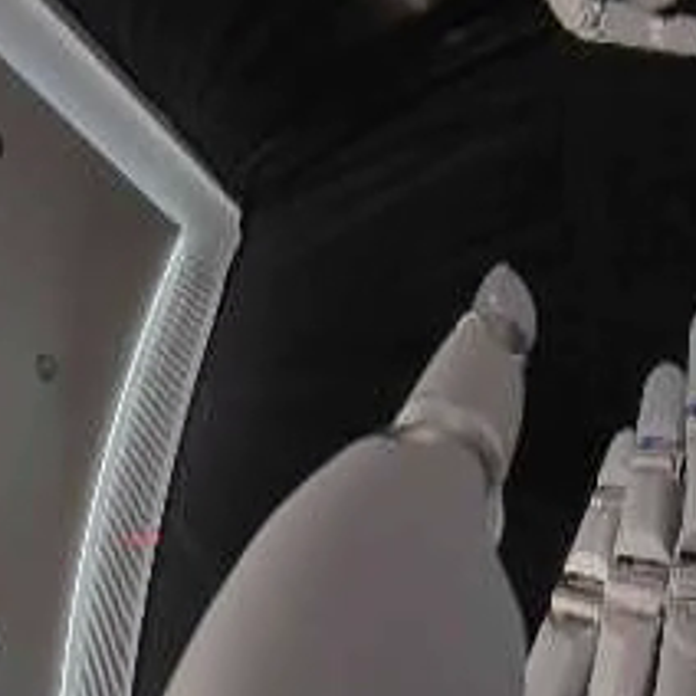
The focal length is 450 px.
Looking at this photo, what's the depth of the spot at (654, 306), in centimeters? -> I'd say 52.5 centimeters.
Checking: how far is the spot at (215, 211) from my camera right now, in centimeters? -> It's about 160.0 centimeters away.
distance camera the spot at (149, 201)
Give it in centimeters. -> About 142.4 centimeters from the camera.
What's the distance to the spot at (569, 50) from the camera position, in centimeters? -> Approximately 94.9 centimeters.
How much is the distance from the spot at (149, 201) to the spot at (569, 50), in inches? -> It's about 48.8 inches.
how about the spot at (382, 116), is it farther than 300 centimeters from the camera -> No.
